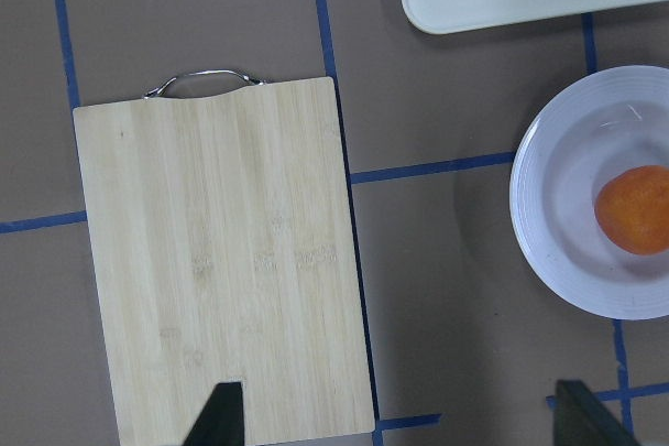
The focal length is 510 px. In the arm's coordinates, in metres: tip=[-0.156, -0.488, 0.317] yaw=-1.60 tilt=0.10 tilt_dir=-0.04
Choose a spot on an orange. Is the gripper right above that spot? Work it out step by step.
Orange: at (646, 206)
Spot straight below the gripper: (370, 268)
Offset right in the picture ≈ 0.226 m
Offset up in the picture ≈ 0.055 m
Picture right, in the arm's axes = (cos(yaw), sin(yaw)) = (cos(-1.60), sin(-1.60)) = (-0.029, -1.000)
Picture up, in the arm's axes = (-sin(yaw), cos(yaw)) = (1.000, -0.029)
Move = offset right × picture right + offset up × picture up = 0.226 × (-0.029, -1.000) + 0.055 × (1.000, -0.029) = (0.048, -0.228) m
New position = tip + move = (-0.156, -0.488) + (0.048, -0.228) = (-0.108, -0.716) m
Distance to move = √(0.048² + (-0.228)²) = 0.233 m
Lined up (within 0.02 m)? 0.233 ≥ 0.02, so no
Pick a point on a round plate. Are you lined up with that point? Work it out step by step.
Round plate: at (624, 118)
Spot straight below the gripper: (370, 268)
Offset right in the picture ≈ 0.232 m
Offset up in the picture ≈ 0.135 m
Picture right, in the arm's axes = (cos(yaw), sin(yaw)) = (cos(-1.60), sin(-1.60)) = (-0.029, -1.000)
Picture up, in the arm's axes = (-sin(yaw), cos(yaw)) = (1.000, -0.029)
Move = offset right × picture right + offset up × picture up = 0.232 × (-0.029, -1.000) + 0.135 × (1.000, -0.029) = (0.128, -0.236) m
New position = tip + move = (-0.156, -0.488) + (0.128, -0.236) = (-0.028, -0.724) m
Distance to move = √(0.128² + (-0.236)²) = 0.268 m
Lined up (within 0.02 m)? 0.268 ≥ 0.02, so no
